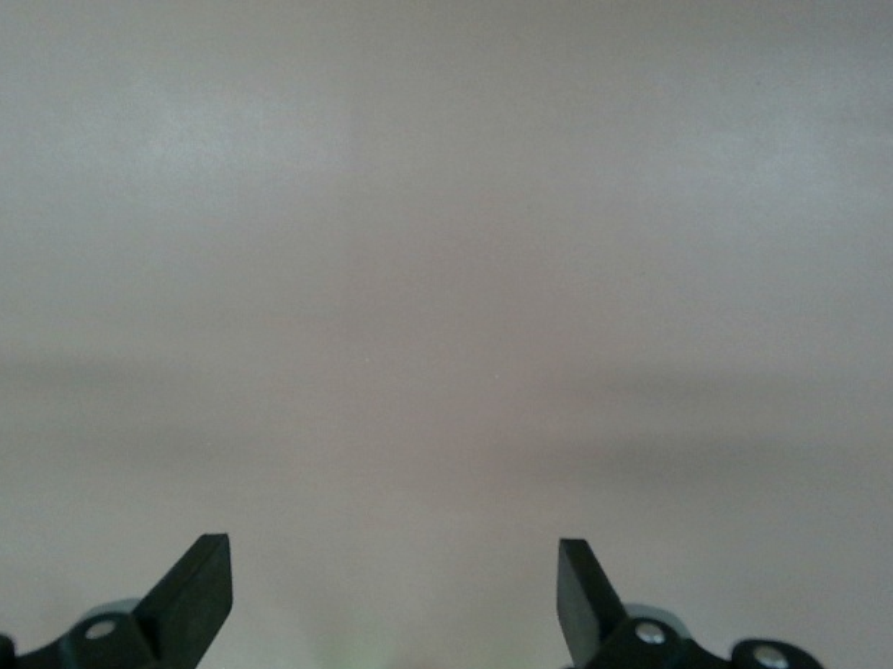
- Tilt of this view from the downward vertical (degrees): 10
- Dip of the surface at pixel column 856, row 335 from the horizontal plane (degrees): 0
